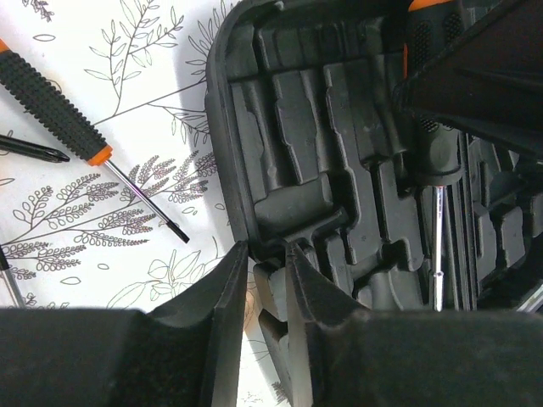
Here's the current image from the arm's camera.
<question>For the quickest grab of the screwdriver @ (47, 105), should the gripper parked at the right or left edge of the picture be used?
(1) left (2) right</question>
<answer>1</answer>
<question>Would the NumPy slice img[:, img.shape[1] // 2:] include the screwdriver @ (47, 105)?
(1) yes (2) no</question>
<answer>2</answer>
